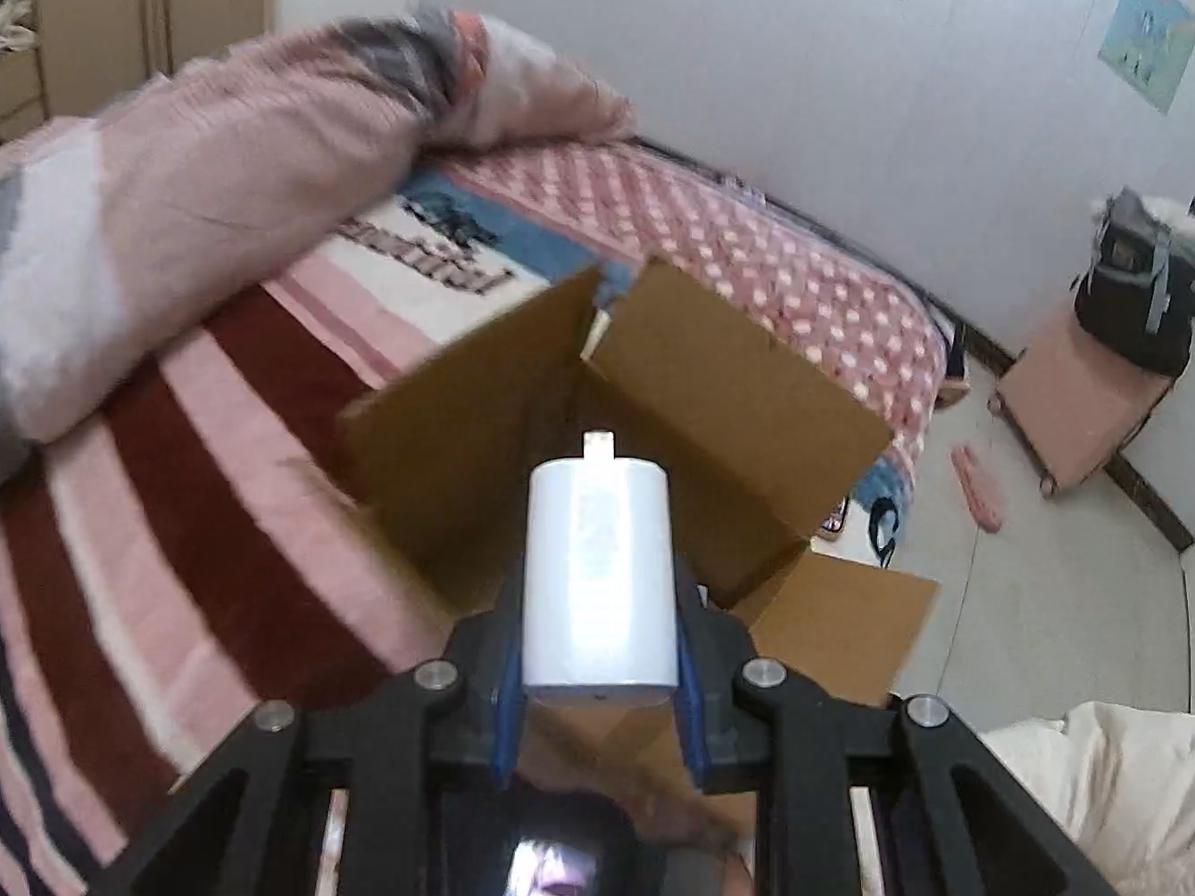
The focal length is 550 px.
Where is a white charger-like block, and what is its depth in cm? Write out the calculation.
Pixel: (601, 582)
Endpoints: (524, 566), (674, 566)
Size in the image = 674 - 524 = 150 px
Actual size ≈ 2.8 cm
Distance from the camera = focal length × actual size / size in the image = 550 × 2.8 / 150 = 10.3 cm
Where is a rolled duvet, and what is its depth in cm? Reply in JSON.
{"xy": [183, 183], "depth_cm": 36.9}
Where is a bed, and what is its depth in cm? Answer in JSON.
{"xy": [183, 451], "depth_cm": 34.1}
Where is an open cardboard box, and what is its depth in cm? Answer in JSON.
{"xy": [691, 396], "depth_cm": 27.2}
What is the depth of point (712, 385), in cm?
26.6
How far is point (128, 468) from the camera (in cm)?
32.0
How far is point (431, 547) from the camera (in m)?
0.296
